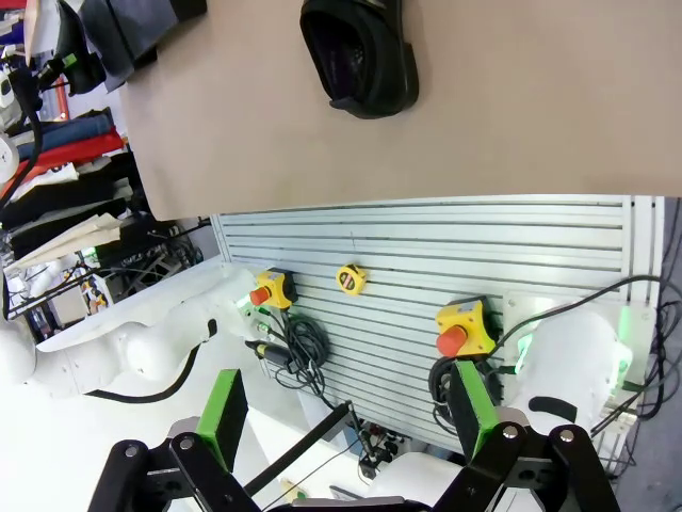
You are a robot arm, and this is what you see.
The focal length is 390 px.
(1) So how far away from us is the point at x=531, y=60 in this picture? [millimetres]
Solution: ~296 millimetres
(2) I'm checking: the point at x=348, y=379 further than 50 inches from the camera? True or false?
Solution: false
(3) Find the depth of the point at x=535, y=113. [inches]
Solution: ~12.5 inches
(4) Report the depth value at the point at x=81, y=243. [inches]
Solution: ~60.2 inches
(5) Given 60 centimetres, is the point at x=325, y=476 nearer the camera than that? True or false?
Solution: false
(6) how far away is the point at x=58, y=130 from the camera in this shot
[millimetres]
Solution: ~1366 millimetres
